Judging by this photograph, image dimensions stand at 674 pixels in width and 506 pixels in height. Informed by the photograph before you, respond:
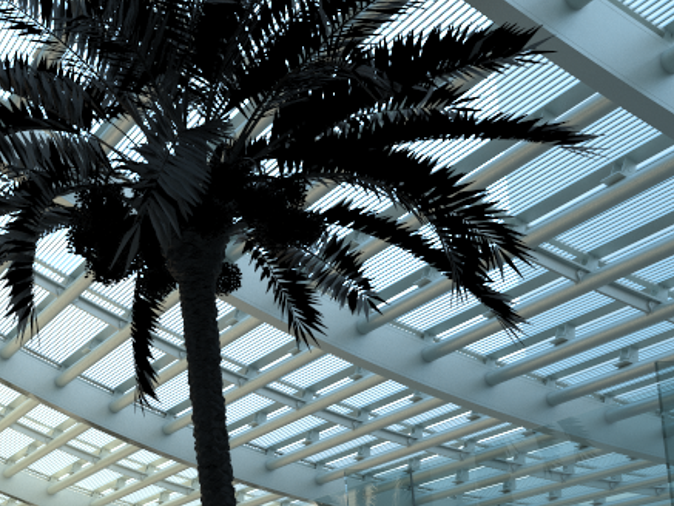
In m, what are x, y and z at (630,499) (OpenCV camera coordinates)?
(1.55, 1.29, 7.21)

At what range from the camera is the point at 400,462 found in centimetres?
2225

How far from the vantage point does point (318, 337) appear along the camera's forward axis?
16203 mm

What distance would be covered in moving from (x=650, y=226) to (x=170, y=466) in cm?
1176

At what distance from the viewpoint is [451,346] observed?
16.4 metres

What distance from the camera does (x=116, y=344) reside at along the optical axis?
18.7 meters

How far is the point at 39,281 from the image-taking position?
18.1 meters

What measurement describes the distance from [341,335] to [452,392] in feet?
5.44

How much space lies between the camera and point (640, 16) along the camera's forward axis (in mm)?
11367

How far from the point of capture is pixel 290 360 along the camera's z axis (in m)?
17.9

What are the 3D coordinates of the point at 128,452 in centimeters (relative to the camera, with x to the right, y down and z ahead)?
(-354, 333, 2277)

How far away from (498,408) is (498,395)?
0.52 ft

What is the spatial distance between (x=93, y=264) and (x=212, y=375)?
1159 millimetres

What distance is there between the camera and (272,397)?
19.3 m

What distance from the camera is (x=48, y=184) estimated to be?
8.13 metres

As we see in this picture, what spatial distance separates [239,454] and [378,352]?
6.16 m

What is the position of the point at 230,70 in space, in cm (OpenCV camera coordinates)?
(-69, -112, 896)
